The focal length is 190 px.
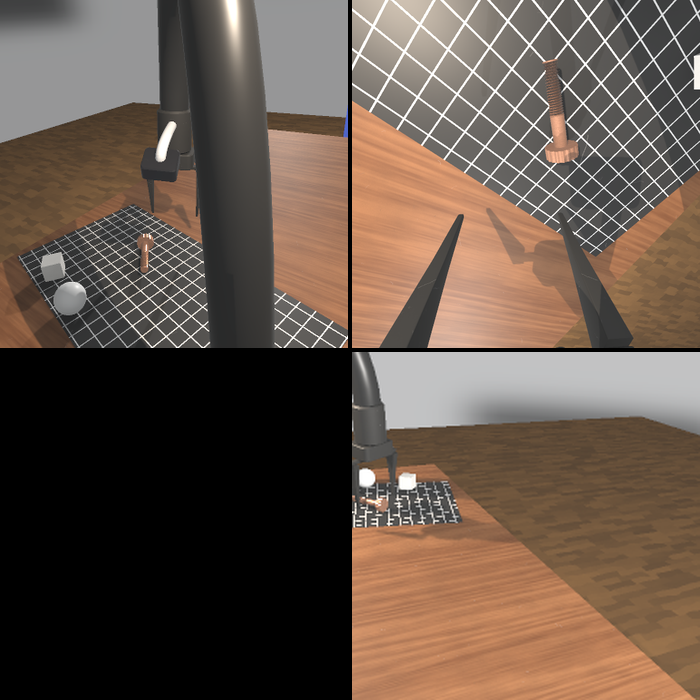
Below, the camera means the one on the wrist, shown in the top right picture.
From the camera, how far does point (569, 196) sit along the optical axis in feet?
0.689

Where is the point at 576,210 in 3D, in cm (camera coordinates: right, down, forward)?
(5.9, 4.2, 22.0)

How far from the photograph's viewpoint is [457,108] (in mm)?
157

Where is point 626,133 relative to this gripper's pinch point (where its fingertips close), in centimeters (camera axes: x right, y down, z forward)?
(11.2, -7.3, 3.3)

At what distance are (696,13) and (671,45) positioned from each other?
0.026 metres

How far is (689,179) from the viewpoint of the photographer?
22.4 cm

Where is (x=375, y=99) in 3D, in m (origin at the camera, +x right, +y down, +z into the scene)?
(-0.115, -0.058, 0.146)

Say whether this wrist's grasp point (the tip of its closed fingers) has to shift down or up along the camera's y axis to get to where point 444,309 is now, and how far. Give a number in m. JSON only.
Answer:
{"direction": "down", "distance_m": 0.152}

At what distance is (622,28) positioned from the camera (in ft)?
0.489

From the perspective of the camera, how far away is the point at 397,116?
153 millimetres

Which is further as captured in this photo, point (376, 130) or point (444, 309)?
point (444, 309)

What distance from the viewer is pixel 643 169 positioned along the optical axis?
20.8 centimetres

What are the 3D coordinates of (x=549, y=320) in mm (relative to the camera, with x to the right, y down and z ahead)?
(38, 238, 309)

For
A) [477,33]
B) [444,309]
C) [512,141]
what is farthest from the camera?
[444,309]

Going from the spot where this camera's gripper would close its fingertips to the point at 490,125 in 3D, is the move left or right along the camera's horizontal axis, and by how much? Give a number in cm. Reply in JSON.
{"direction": "left", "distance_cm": 1.9}

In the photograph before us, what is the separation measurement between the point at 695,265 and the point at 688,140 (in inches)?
96.91

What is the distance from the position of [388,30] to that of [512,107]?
0.098 m

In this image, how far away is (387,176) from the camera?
0.173 m

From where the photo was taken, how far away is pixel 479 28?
0.137 metres

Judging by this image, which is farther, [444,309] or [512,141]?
[444,309]

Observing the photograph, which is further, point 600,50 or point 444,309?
point 444,309

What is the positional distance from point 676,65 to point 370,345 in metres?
0.503

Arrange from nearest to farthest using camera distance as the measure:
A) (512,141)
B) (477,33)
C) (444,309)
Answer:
(477,33), (512,141), (444,309)

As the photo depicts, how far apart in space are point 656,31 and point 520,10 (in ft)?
0.363

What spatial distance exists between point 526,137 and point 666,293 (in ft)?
8.979

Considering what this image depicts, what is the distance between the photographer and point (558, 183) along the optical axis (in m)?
0.201

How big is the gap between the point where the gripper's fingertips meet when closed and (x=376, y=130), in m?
0.131
